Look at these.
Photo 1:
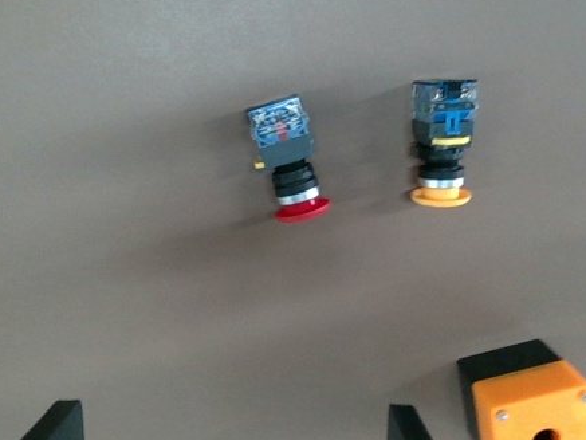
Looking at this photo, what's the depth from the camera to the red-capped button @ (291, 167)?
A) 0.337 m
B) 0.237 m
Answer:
A) 0.337 m
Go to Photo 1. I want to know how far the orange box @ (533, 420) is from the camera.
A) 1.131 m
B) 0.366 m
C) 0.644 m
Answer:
B) 0.366 m
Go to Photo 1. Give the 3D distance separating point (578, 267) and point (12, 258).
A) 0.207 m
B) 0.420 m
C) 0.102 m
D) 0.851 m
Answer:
B) 0.420 m
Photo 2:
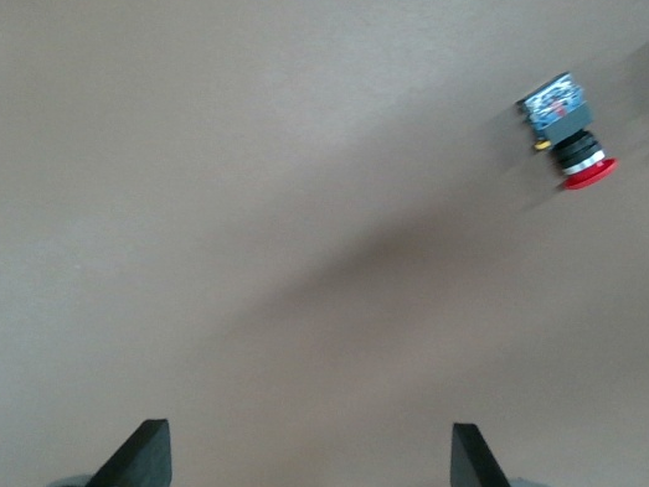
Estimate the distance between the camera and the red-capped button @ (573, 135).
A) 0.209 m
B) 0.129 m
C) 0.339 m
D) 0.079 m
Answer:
C) 0.339 m
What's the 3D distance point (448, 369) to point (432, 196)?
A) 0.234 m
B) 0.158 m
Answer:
B) 0.158 m
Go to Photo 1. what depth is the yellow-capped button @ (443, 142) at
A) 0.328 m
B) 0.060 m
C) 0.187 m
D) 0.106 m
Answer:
A) 0.328 m
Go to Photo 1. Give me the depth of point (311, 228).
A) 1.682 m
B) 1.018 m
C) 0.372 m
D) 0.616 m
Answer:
C) 0.372 m
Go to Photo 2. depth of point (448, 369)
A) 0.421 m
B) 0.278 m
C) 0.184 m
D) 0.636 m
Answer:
A) 0.421 m
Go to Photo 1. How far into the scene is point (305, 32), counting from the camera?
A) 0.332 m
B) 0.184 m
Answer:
A) 0.332 m
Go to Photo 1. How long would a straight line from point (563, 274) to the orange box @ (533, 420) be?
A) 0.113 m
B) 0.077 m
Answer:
A) 0.113 m
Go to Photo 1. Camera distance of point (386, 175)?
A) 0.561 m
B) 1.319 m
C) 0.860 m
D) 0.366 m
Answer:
D) 0.366 m
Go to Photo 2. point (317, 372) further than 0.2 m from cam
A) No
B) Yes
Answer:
B) Yes
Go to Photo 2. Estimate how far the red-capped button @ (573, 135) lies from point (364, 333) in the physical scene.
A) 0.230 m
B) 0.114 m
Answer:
A) 0.230 m
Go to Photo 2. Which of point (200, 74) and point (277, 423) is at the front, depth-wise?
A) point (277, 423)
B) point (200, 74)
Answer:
B) point (200, 74)
